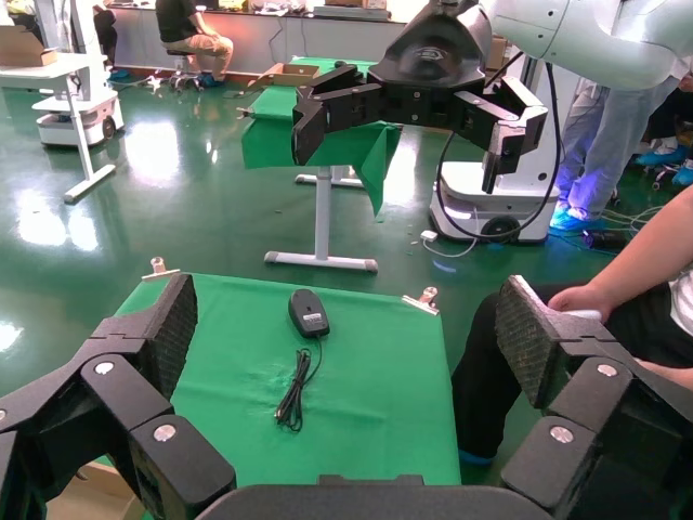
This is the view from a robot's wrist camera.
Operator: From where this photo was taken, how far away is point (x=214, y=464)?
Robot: 0.08 m
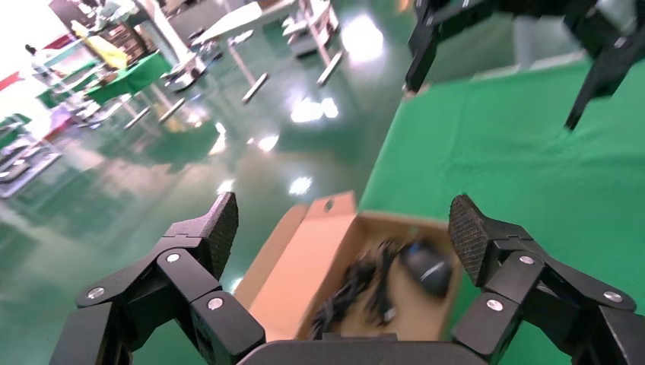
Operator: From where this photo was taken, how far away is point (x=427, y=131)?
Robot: 0.68 m
